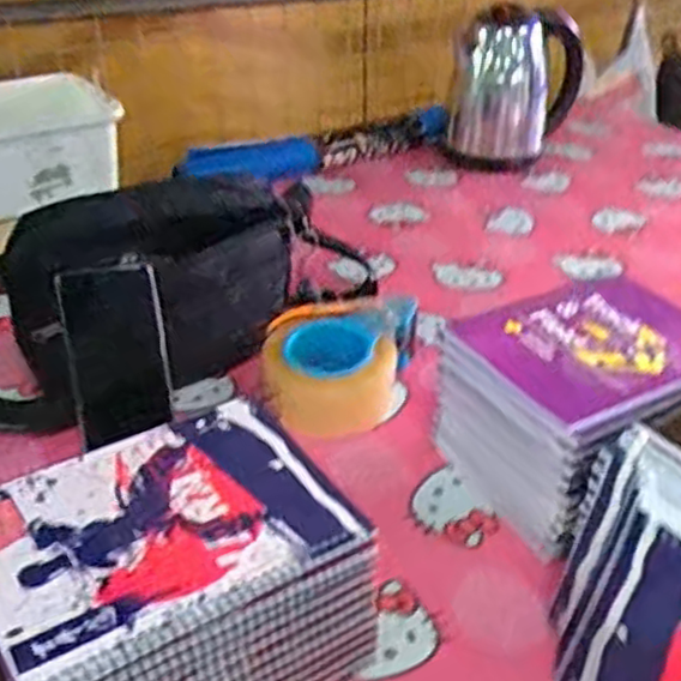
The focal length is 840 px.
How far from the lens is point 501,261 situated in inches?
41.18

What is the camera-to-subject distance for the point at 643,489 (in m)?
0.478

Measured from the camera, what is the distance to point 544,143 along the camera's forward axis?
1307 millimetres

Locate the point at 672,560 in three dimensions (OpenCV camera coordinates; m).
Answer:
(0.183, 0.121, 0.458)

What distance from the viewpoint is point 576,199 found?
3.893ft

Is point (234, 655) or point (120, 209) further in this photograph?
point (120, 209)

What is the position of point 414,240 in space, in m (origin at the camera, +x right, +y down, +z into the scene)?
(0.095, -0.129, 1.088)

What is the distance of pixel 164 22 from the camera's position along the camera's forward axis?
1129mm

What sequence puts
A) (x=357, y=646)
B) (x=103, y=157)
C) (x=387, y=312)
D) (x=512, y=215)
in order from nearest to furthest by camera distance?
(x=357, y=646) → (x=387, y=312) → (x=103, y=157) → (x=512, y=215)

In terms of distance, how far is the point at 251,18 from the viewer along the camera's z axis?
1201 millimetres

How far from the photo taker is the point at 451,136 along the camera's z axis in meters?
1.296

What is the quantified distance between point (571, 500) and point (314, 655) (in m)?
0.214

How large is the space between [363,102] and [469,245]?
50.8 centimetres

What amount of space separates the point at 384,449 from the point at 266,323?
166mm

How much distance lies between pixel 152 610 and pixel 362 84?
1.183 meters

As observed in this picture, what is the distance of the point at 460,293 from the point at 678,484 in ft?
1.755

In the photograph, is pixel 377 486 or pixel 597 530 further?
pixel 377 486

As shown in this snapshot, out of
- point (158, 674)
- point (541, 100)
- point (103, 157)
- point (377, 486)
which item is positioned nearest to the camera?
point (158, 674)

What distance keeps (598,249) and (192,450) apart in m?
0.674

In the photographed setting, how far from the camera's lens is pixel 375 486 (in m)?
0.684

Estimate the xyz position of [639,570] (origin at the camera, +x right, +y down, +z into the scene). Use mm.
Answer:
(171, 131, 475)

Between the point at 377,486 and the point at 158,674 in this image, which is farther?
the point at 377,486

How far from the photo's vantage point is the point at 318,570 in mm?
457
